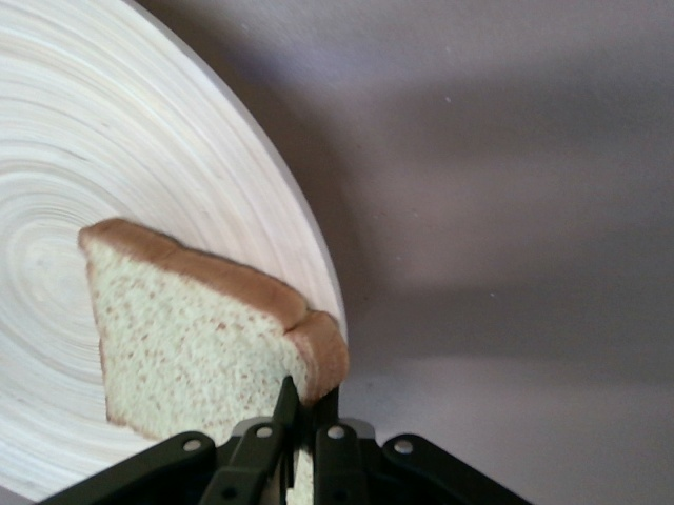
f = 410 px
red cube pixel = Can't see any red cube.
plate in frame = Y.
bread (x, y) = (191, 336)
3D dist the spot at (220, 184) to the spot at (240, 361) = 6.8 cm.
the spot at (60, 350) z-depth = 23.1 cm.
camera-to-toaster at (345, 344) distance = Toaster not visible.
